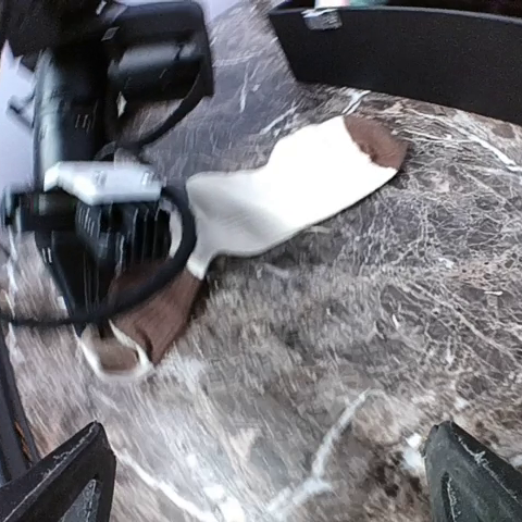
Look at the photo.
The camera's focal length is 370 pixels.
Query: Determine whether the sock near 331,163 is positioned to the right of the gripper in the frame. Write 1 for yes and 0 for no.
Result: 1
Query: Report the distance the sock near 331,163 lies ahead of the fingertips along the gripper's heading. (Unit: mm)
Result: 183 millimetres
